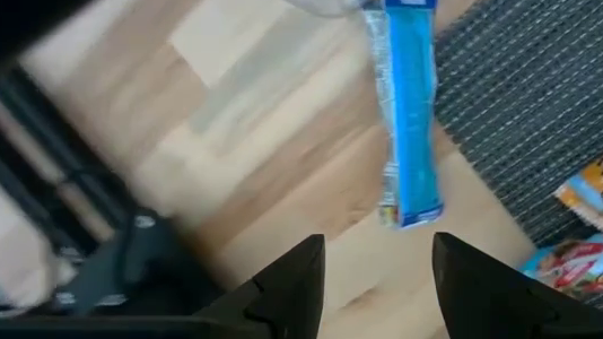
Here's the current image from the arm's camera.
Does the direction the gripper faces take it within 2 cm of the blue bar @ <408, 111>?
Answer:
No.
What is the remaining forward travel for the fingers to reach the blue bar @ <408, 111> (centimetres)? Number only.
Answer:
10.6
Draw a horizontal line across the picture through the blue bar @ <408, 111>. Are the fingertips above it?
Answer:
No.
